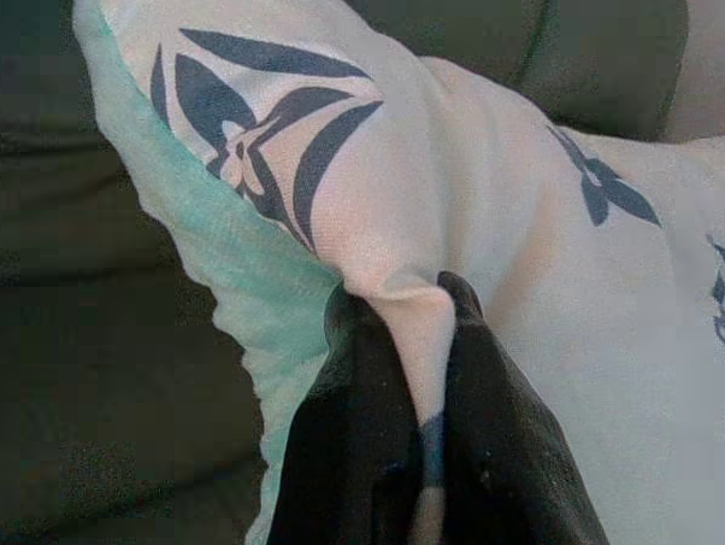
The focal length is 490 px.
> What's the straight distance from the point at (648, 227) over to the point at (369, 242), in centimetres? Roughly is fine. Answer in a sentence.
I'd say 12 cm.
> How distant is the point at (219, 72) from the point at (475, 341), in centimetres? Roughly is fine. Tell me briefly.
Approximately 8 cm.
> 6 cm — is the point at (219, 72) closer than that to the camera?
no
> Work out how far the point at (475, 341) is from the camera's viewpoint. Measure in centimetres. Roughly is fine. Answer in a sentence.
It's about 7 cm away.
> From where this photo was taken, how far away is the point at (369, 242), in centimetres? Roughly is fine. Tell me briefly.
Maybe 8 cm.
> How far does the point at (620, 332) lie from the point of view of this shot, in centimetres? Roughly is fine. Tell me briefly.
Close to 12 cm.
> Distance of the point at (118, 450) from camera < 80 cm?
yes
